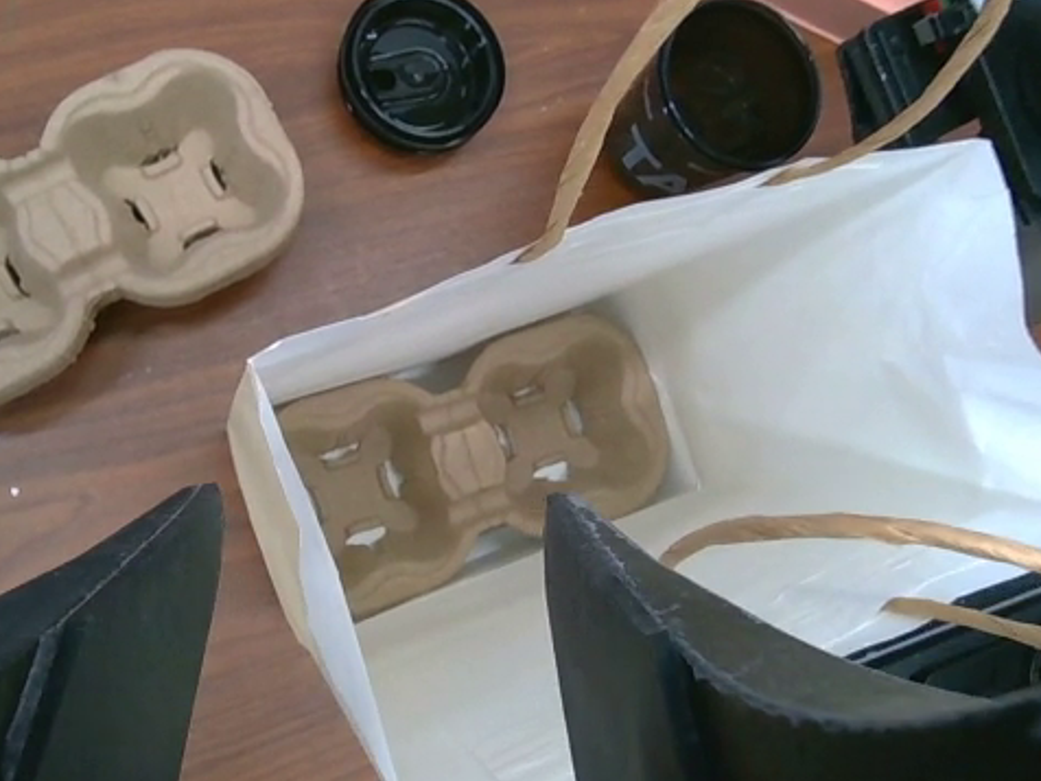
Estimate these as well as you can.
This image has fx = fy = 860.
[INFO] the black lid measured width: 8.8 cm
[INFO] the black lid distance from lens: 46.5 cm
